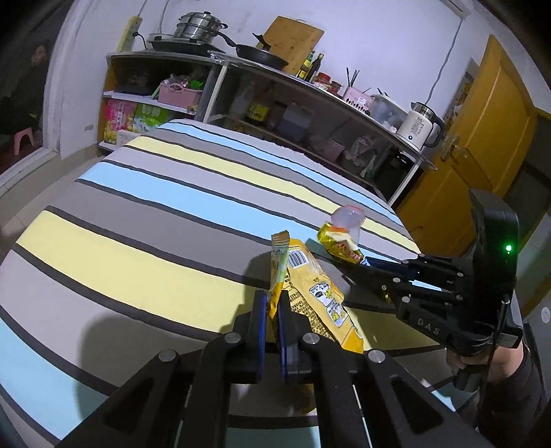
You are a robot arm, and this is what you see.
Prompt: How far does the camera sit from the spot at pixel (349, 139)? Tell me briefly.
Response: Roughly 45.7 in.

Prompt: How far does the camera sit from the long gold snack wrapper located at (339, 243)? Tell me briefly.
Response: Roughly 7.9 in.

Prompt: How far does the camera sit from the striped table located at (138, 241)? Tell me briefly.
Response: Roughly 5.5 in.

